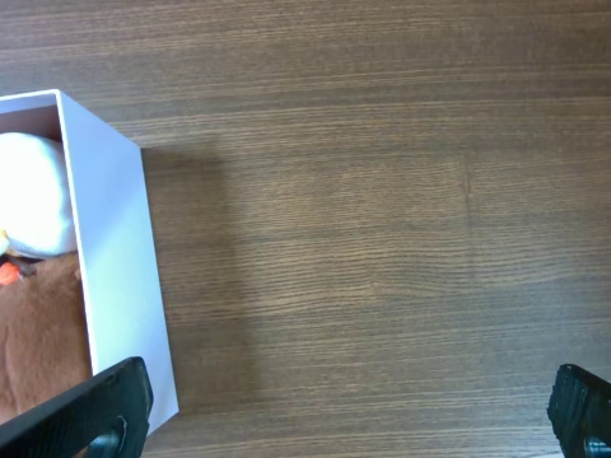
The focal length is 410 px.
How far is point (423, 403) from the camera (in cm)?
28.6
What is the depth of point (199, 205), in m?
0.30
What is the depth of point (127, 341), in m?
0.23
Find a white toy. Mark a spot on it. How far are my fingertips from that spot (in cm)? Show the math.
Where the fingertips would meet: pixel (356, 379), depth ≈ 9.5 cm
White toy: pixel (12, 196), depth ≈ 22.0 cm
Forward = object depth - fingertip depth = 22.0 - 9.5 = 12.5 cm
Right of the fingertips ≈ -18.5 cm
Down from the fingertips ≈ -5.2 cm
Straight-line distance = √(forward² + right² + down²) = √(12.5² + (-18.5)² + (-5.2)²) = 22.9 cm
